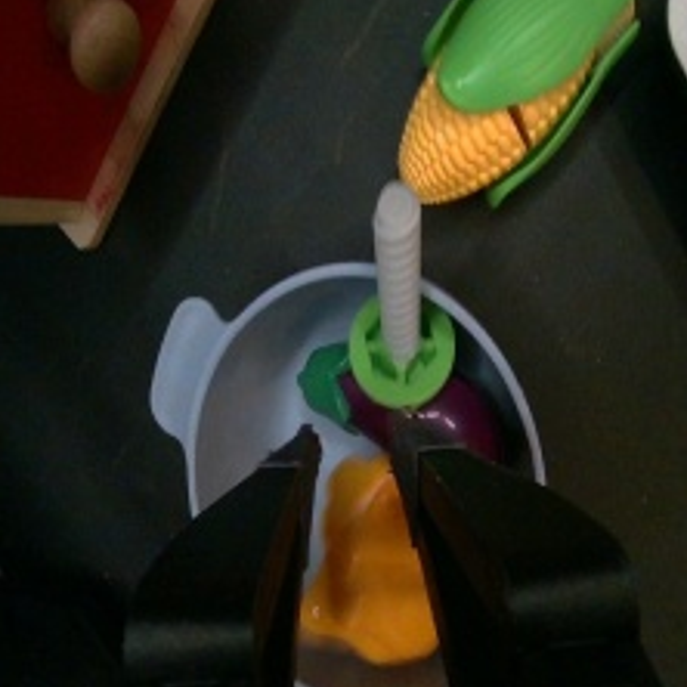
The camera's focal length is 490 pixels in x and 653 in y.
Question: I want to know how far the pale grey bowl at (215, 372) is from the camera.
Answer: 16.2 centimetres

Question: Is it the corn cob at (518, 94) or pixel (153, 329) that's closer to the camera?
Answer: the corn cob at (518, 94)

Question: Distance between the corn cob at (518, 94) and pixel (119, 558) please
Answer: 23.6 centimetres

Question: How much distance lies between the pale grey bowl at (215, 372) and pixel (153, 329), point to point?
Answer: 7.6 centimetres

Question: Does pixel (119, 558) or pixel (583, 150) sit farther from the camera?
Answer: pixel (119, 558)

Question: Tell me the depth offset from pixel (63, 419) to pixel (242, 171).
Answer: -3.5 centimetres

